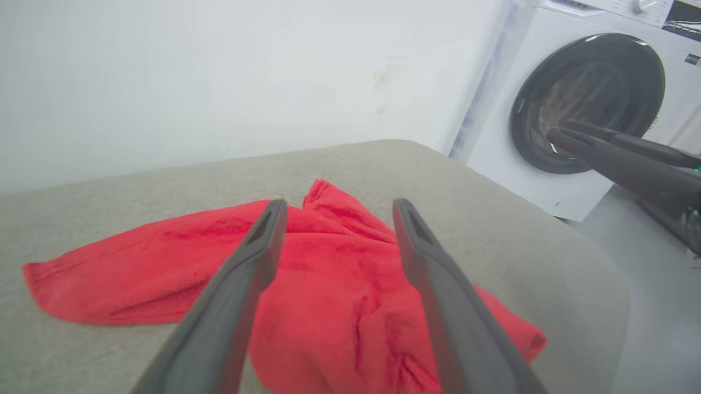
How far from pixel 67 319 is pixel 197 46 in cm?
44.7

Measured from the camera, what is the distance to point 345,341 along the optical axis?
0.178 metres

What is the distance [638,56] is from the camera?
0.664m

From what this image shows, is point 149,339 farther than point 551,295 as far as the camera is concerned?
No

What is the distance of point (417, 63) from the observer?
2.500 ft

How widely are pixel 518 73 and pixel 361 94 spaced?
43.1 cm

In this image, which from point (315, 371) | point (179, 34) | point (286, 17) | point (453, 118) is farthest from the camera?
point (453, 118)

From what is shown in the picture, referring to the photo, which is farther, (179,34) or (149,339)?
(179,34)

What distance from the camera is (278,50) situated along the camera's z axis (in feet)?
1.764

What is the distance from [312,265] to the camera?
0.241 meters

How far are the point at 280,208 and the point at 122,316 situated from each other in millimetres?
185

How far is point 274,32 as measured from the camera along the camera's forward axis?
0.519 metres

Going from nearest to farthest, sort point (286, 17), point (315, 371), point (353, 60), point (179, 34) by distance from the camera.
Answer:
point (315, 371)
point (179, 34)
point (286, 17)
point (353, 60)

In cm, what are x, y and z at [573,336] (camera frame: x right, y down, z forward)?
(23.7, 15.7, 26.9)

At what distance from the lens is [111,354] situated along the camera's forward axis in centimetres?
16.6

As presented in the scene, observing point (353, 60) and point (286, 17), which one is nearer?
point (286, 17)

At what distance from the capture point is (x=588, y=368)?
240 mm

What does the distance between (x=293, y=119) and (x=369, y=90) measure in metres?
0.225

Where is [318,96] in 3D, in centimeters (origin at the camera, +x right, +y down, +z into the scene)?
(-7.0, -21.8, 63.9)

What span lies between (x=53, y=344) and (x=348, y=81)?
653 mm

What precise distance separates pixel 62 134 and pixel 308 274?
1.616 feet

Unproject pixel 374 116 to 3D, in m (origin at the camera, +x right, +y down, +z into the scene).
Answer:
(0.077, -0.206, 0.771)

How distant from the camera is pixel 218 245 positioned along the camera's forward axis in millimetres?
246
